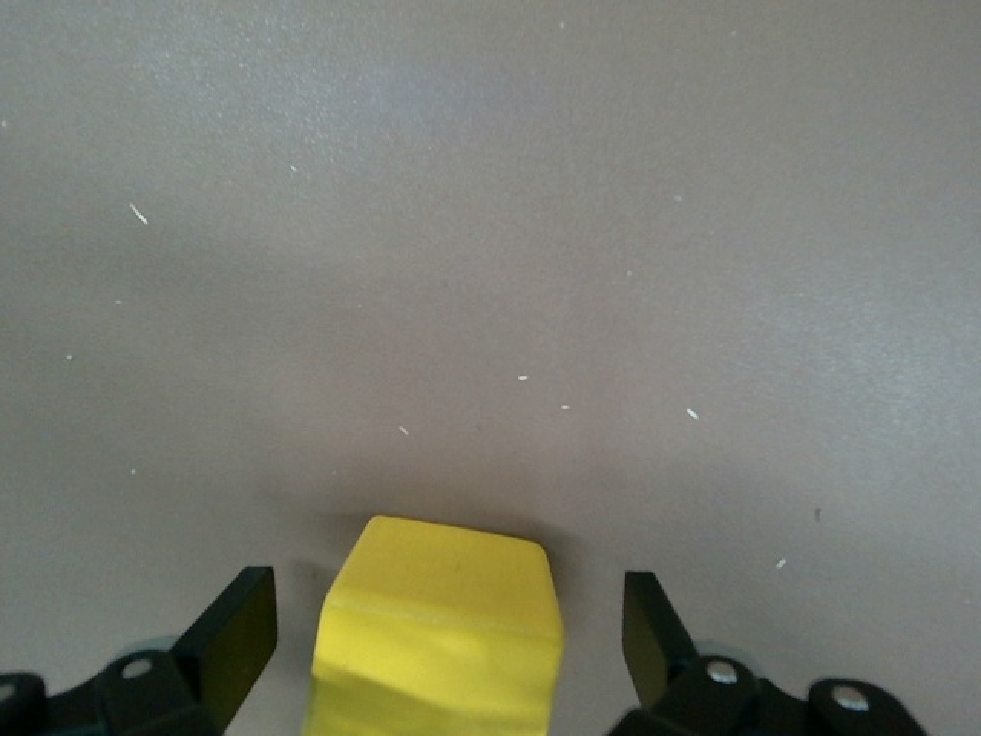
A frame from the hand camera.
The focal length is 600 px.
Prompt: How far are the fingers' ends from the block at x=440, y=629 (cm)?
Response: approx 5.4cm

